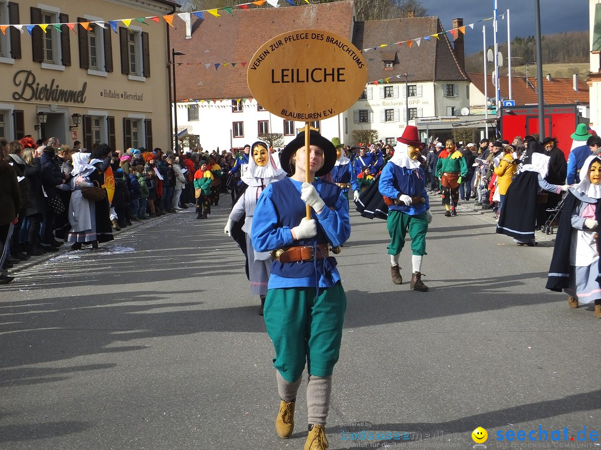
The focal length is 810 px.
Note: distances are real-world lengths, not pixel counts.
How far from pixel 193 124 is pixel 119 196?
54.4 m

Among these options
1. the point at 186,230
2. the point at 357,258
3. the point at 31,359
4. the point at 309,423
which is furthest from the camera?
the point at 186,230

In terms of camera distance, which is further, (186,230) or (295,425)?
(186,230)

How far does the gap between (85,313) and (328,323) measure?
186 inches

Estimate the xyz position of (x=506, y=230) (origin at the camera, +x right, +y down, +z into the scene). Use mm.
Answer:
(3416, 97, 13477)

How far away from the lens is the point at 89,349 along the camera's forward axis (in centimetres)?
680

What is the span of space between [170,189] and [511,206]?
476 inches

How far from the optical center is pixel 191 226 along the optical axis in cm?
1891

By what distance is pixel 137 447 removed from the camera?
4.42 metres

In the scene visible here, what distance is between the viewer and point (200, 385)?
561 cm

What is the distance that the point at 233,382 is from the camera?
5.67m

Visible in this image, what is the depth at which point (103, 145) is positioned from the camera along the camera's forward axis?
14672 millimetres

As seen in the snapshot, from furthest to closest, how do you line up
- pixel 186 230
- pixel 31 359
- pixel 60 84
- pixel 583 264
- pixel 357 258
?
pixel 60 84 → pixel 186 230 → pixel 357 258 → pixel 583 264 → pixel 31 359

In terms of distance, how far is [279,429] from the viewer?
452cm

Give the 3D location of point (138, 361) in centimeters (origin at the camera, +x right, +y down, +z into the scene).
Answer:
(-126, 107, 634)

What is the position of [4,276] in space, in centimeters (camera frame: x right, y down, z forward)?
(-382, 67, 1048)

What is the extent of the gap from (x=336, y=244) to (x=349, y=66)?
1.15 meters

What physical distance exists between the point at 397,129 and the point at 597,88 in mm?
44179

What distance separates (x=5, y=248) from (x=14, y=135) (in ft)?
48.7

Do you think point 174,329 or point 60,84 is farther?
point 60,84

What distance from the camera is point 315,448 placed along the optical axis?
13.8 feet

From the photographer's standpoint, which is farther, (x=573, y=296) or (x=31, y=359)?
(x=573, y=296)

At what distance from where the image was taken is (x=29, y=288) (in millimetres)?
10180
